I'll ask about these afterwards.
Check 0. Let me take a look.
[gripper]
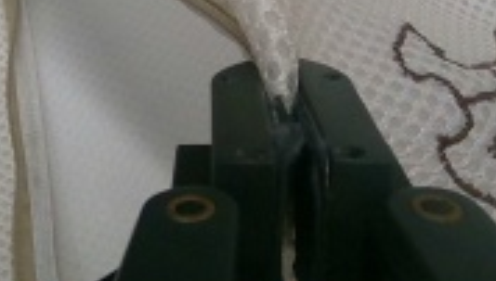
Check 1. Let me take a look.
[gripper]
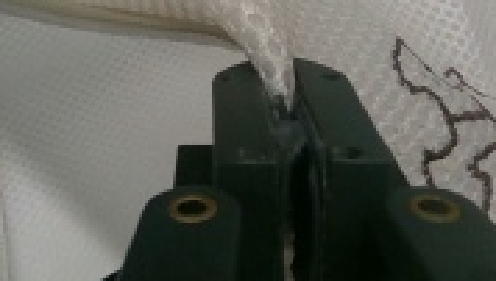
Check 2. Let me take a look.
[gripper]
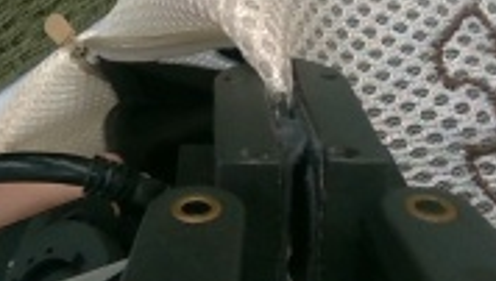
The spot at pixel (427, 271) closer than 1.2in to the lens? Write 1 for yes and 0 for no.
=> 0
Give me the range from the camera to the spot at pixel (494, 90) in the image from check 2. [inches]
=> 6.3in
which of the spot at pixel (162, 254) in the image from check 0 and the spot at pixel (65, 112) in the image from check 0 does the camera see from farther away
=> The spot at pixel (65, 112) in the image from check 0
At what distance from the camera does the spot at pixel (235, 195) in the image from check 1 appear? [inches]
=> 3.2in
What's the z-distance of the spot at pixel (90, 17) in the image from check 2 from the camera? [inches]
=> 14.1in
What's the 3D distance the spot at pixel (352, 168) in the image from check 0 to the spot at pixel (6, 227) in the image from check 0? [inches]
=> 6.0in
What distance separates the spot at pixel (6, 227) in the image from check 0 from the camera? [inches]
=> 7.8in
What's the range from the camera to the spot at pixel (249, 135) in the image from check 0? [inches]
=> 3.4in
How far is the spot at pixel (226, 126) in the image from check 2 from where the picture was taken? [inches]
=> 3.6in
